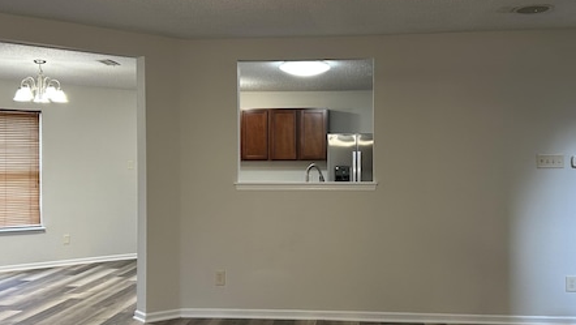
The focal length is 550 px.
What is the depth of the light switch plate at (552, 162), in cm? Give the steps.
Opposite edges: (536, 161), (564, 161)
True span ≈ 22.8 cm
Span in the image = 564 − 536 = 28 px
Depth = focal length × true span ÷ span in the image = 550 × 22.8 ÷ 28 = 447.9 cm
